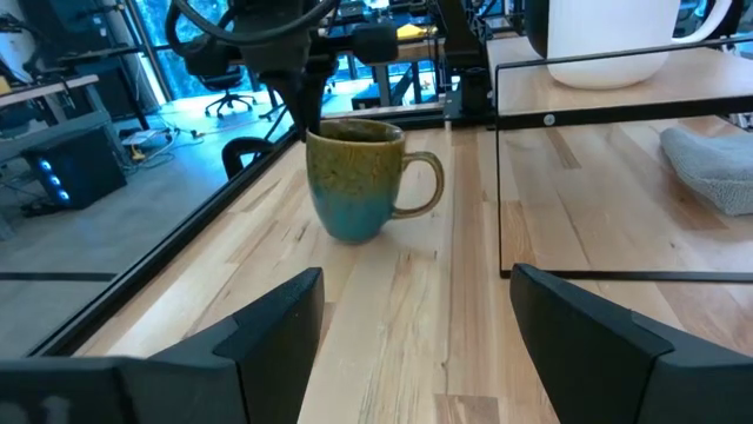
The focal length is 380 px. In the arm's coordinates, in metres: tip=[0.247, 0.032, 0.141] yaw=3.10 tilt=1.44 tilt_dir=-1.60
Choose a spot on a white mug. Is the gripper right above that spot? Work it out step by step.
White mug: at (594, 25)
Where the gripper would land: below the picture
Gap right in the picture ≈ 0.153 m
Gap up in the picture ≈ 0.220 m
Picture right, in the arm's axes = (cos(yaw), sin(yaw)) = (cos(3.10), sin(3.10)) = (-0.999, 0.042)
Picture up, in the arm's axes = (-sin(yaw), cos(yaw)) = (-0.042, -0.999)
Move = gap right × picture right + gap up × picture up = 0.153 × (-0.999, 0.042) + 0.220 × (-0.042, -0.999) = (-0.162, -0.213) m
Target = tip + move = (0.247, 0.032) + (-0.162, -0.213) = (0.085, -0.181) m
Distance to move = √((-0.162)² + (-0.213)²) = 0.268 m
Lined up (within 0.02 m)? 0.268 ≥ 0.02, so no
